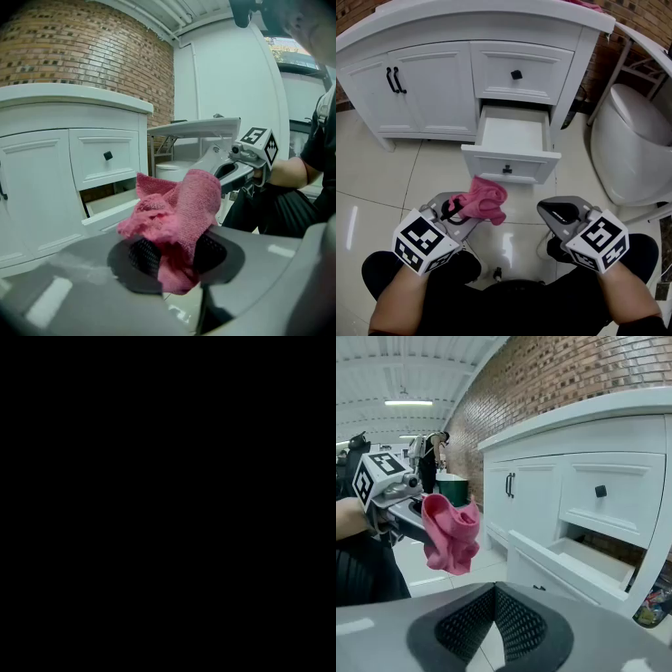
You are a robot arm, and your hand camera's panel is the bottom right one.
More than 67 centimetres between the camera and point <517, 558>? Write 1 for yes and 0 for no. 0
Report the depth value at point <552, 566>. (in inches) 9.5
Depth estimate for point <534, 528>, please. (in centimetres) 57.6
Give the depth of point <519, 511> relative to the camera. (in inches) 25.8
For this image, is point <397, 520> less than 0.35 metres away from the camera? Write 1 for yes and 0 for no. 1
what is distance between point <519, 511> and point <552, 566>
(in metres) 0.423
